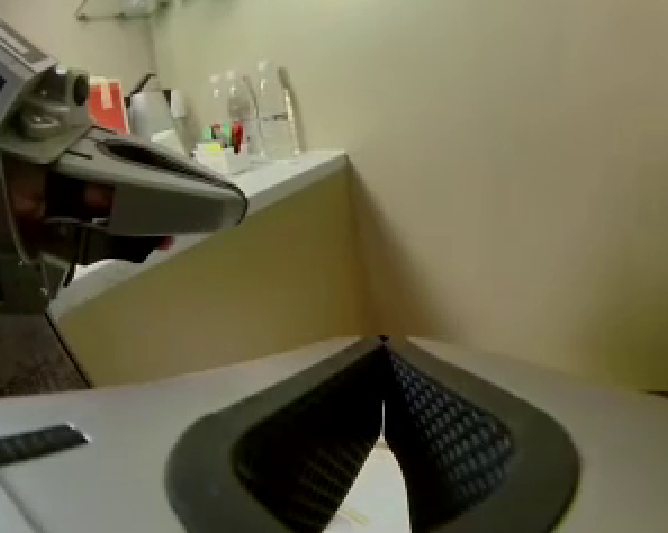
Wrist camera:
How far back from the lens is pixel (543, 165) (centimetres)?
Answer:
about 46.0 centimetres
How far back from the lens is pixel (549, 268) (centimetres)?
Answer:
about 54.7 centimetres
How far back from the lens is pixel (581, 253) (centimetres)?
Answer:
about 49.6 centimetres
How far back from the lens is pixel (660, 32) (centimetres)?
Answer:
about 25.3 centimetres
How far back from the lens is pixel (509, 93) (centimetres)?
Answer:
about 43.0 centimetres
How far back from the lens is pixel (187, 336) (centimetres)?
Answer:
about 47.8 centimetres
